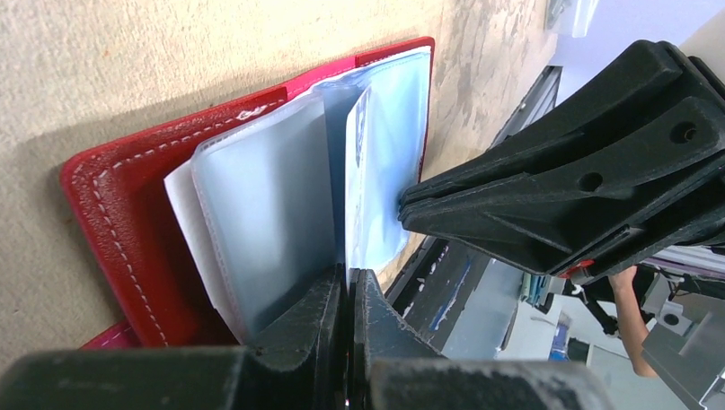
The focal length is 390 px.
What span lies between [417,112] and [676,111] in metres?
0.100

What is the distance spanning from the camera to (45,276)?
0.075 metres

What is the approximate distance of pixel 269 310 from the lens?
0.116 meters

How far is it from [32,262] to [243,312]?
0.050 m

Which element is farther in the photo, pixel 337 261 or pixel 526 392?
pixel 337 261

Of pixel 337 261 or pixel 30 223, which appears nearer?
pixel 30 223

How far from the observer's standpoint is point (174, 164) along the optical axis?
0.291 feet

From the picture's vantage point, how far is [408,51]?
169mm

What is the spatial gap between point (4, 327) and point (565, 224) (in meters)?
0.195

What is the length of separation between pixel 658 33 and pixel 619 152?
21.66 inches

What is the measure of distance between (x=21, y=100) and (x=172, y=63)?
2.9 cm

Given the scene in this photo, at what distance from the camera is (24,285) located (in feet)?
0.238

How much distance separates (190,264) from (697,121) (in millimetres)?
167

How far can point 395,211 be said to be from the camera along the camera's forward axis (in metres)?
0.190

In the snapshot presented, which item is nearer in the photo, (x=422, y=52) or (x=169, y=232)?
(x=169, y=232)

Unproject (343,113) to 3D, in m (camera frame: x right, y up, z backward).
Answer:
(-0.006, 0.030, -0.128)

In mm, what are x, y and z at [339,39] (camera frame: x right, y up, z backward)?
(-8, 57, -135)

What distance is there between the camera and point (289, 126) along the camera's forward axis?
0.360ft

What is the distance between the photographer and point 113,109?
0.259 ft

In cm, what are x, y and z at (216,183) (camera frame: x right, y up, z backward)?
(-3.4, 0.5, -9.2)

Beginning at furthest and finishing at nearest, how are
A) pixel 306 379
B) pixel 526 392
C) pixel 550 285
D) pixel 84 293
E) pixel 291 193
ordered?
pixel 550 285 > pixel 291 193 > pixel 84 293 > pixel 306 379 > pixel 526 392

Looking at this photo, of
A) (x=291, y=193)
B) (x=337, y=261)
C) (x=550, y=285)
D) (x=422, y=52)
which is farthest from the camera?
(x=550, y=285)

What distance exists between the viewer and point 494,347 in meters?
0.743
